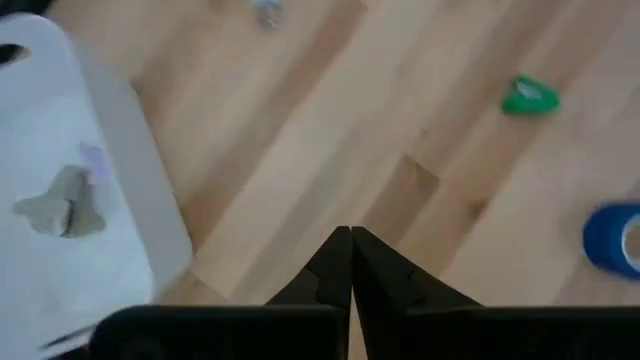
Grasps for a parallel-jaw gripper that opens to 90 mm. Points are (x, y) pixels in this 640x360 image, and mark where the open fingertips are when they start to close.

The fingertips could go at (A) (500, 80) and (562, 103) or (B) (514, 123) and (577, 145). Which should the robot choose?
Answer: A

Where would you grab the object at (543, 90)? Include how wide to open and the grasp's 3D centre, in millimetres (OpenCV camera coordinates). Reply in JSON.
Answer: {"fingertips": [[514, 129], [540, 76]], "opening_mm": 49, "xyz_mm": [170, -66, 265]}

